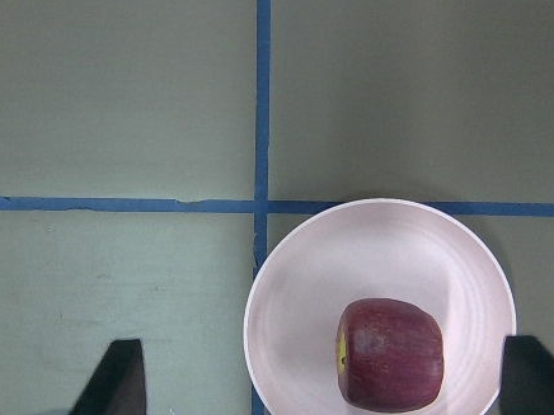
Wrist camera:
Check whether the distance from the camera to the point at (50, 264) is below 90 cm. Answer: yes
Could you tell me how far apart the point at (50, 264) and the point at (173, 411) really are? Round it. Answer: about 15 cm
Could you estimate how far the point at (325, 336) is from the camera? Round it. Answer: about 46 cm
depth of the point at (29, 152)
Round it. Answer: about 44 cm
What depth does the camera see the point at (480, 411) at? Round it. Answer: about 44 cm
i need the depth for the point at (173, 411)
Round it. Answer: about 47 cm
